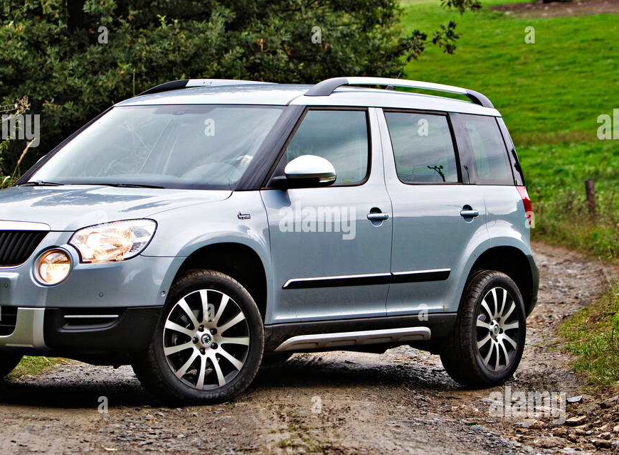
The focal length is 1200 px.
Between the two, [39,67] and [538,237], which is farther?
[538,237]

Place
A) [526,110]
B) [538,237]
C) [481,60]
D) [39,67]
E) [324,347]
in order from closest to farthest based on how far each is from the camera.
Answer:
[324,347]
[39,67]
[538,237]
[526,110]
[481,60]

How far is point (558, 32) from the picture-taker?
63.7 metres

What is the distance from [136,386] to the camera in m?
8.20

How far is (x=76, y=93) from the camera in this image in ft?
59.3

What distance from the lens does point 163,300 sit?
6.83 m

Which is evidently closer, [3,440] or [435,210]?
[3,440]

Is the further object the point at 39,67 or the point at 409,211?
the point at 39,67

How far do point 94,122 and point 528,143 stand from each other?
107ft

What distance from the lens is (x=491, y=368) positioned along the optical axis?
29.8ft

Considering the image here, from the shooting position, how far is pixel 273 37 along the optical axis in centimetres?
1919

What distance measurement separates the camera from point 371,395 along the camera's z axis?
809 centimetres

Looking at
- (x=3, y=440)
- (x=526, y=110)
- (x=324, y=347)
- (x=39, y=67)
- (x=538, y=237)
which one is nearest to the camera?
(x=3, y=440)

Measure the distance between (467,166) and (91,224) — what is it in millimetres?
3440

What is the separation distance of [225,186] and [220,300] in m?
0.75

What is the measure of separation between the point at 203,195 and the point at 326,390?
176 centimetres

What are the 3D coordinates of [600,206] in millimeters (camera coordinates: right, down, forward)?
(5480, -395, 22479)

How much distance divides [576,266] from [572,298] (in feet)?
11.9

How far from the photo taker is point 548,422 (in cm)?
789

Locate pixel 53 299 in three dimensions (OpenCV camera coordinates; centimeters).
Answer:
(-142, 40, 662)

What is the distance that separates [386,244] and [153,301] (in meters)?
1.98

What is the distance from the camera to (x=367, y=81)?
8366 mm

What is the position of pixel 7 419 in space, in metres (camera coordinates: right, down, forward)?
(-1.68, 1.07, 6.63)
